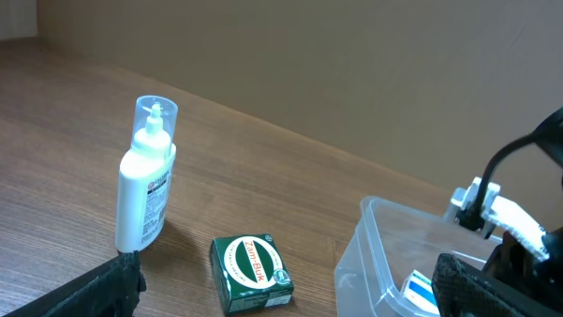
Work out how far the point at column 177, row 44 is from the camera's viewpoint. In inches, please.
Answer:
~22.9 in
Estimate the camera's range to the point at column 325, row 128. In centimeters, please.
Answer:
~61.9 cm
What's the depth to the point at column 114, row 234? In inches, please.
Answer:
~11.3 in
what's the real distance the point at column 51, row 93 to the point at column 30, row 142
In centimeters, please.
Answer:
~13.8 cm
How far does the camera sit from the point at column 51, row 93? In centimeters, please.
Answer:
~45.4 cm
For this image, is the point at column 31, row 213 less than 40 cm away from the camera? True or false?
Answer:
True
